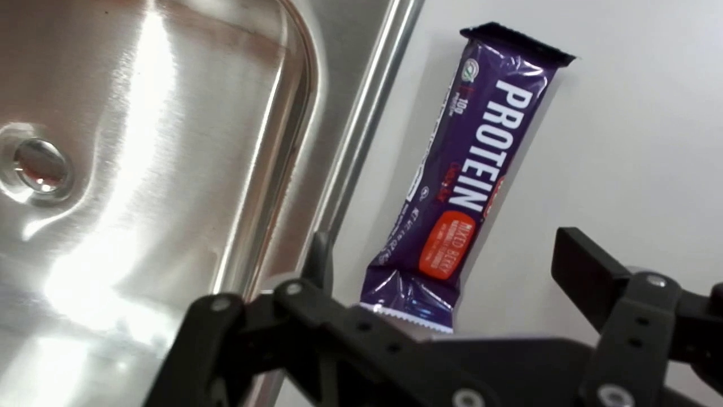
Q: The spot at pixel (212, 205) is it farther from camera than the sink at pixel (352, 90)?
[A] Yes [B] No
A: [A]
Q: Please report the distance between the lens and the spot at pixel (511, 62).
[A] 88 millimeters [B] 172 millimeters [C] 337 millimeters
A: [B]
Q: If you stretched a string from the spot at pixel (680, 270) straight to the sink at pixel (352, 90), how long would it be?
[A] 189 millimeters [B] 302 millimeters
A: [A]
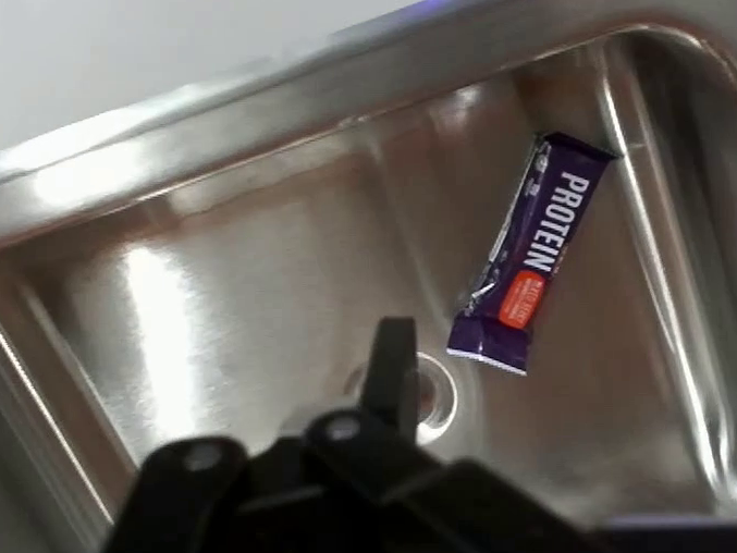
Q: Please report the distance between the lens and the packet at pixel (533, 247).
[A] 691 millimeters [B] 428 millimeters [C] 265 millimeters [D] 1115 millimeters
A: [B]
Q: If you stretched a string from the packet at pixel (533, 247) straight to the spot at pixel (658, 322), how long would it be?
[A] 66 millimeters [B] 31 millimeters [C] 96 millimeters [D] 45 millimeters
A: [C]
